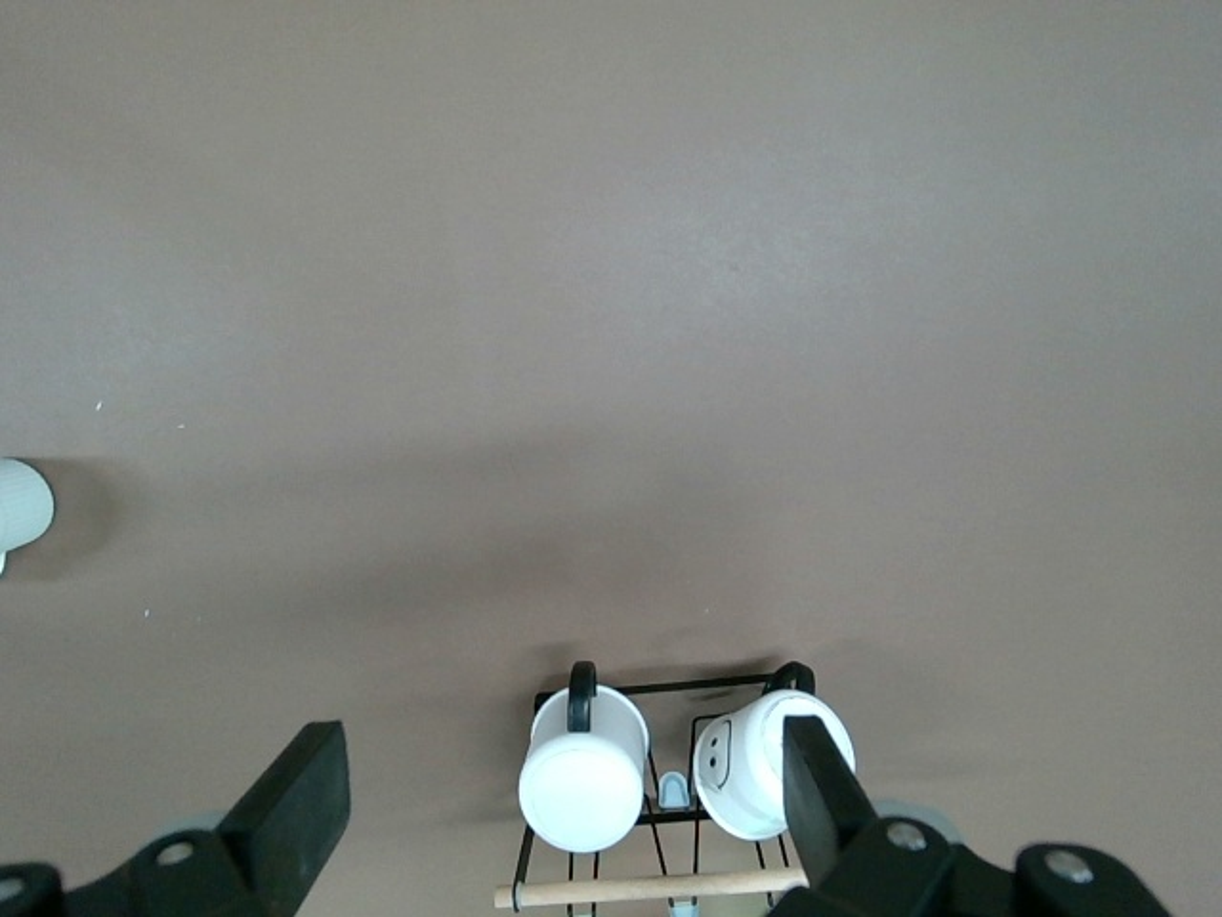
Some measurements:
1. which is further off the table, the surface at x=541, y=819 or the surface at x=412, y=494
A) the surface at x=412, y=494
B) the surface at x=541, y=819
B)
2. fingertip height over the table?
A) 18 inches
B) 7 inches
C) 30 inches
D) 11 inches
A)
